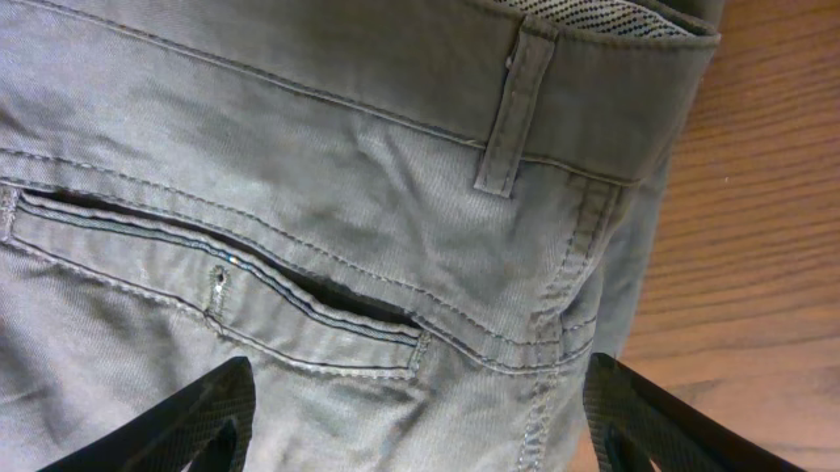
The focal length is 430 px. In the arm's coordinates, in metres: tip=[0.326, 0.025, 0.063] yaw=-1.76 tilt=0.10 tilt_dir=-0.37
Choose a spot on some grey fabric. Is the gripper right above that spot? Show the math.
Grey fabric: at (246, 215)
Going straight down, the gripper lands at: (413, 258)
Offset right in the image ≈ -0.067 m
Offset up in the image ≈ 0.016 m
Image right, in the arm's axes = (cos(yaw), sin(yaw)) = (cos(-1.76), sin(-1.76)) = (-0.188, -0.982)
Image up, in the arm's axes = (-sin(yaw), cos(yaw)) = (0.982, -0.188)
Move = offset right × image right + offset up × image up = -0.067 × (-0.188, -0.982) + 0.016 × (0.982, -0.188) = (0.028, 0.063) m
Goal = tip + move = (0.326, 0.025) + (0.028, 0.063) = (0.354, 0.088) m
Length of the move = √(0.028² + 0.063²) = 0.069 m
Lined up (within 0.02 m)? 0.069 ≥ 0.02, so no
